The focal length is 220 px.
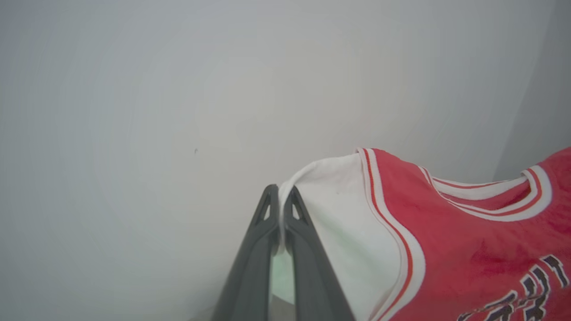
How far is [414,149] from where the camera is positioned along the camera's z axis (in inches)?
19.43

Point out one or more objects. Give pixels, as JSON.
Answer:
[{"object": "garment", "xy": [469, 249]}]
